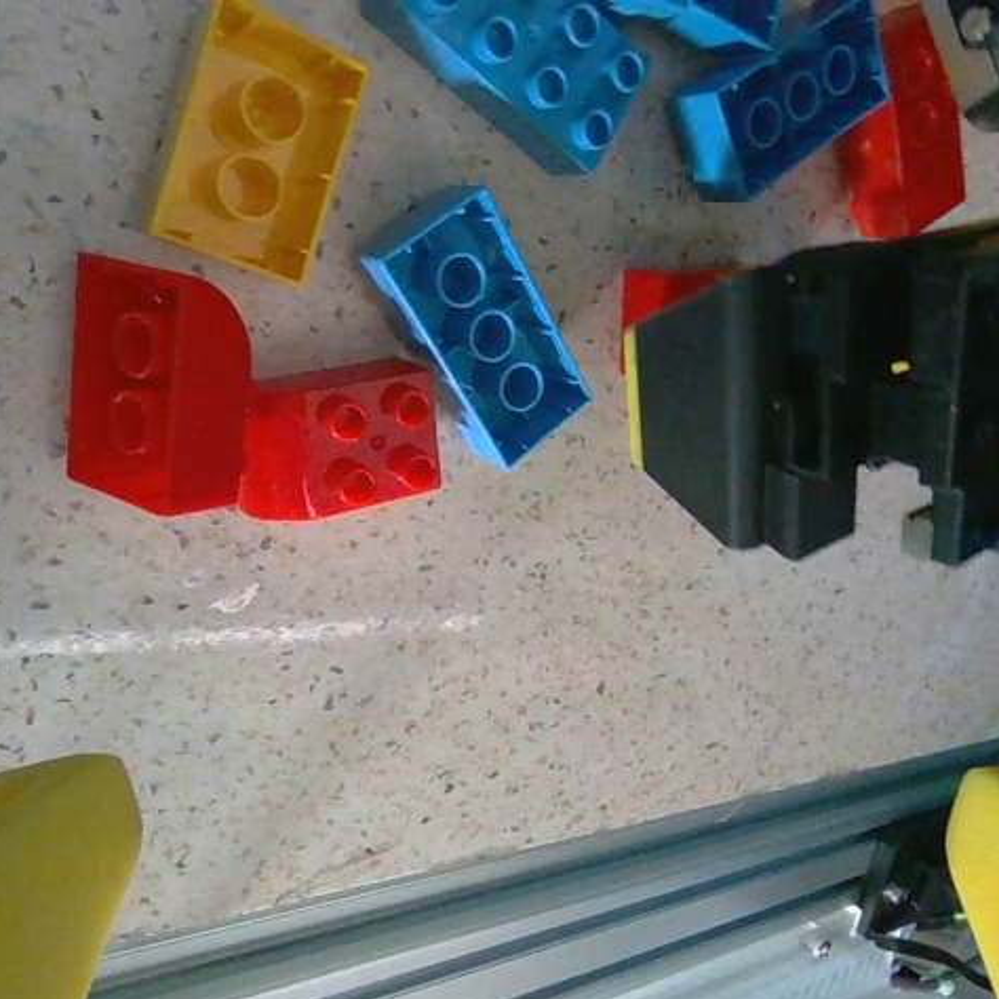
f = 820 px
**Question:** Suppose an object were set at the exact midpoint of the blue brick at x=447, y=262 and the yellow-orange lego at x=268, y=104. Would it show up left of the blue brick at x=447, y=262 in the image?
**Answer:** Yes.

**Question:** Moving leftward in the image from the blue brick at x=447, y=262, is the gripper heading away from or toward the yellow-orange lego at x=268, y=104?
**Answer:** Toward.

